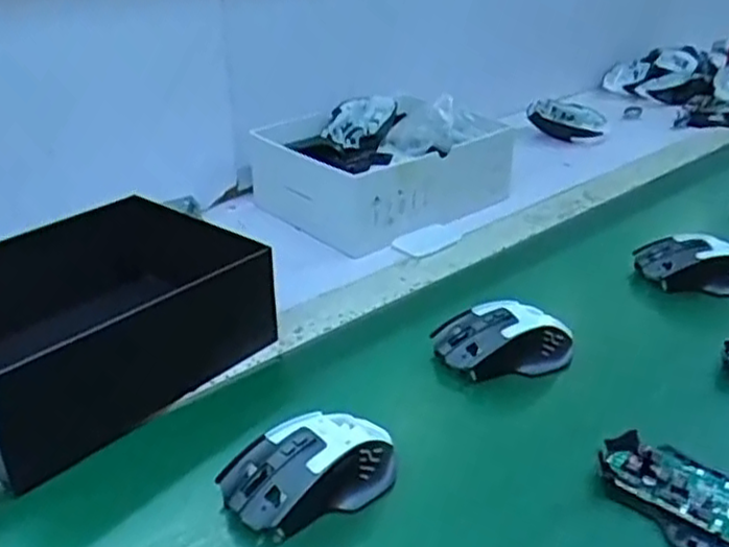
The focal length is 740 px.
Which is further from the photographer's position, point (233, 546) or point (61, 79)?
point (61, 79)

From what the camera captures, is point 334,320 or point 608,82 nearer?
point 334,320

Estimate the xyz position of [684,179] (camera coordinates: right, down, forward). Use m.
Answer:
(0.389, -0.115, 0.905)

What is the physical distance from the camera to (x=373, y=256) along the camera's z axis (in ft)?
2.459

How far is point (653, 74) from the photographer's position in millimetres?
1260

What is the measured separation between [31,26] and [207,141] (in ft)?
0.763

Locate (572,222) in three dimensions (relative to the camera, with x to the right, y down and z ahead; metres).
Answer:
(0.222, -0.054, 0.791)

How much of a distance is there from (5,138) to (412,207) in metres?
0.493

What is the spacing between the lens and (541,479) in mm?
493

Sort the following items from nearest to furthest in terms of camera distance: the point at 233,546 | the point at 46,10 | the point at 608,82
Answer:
the point at 233,546 < the point at 46,10 < the point at 608,82

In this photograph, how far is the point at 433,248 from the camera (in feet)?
2.480

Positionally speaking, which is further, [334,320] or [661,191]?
[661,191]

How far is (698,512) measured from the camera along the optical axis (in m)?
0.433

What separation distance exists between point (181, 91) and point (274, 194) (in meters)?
0.174

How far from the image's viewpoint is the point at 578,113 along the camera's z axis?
1.084m

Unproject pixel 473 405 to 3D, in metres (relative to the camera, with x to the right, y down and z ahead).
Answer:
(0.080, 0.097, 0.549)

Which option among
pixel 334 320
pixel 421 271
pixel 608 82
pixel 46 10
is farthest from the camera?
pixel 608 82

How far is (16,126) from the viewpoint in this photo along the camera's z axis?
2.894 ft

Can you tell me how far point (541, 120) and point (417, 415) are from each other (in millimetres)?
660

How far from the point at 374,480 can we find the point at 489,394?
13.6 centimetres

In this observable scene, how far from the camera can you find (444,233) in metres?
0.777

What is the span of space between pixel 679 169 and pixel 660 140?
0.129 meters

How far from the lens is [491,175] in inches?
33.15
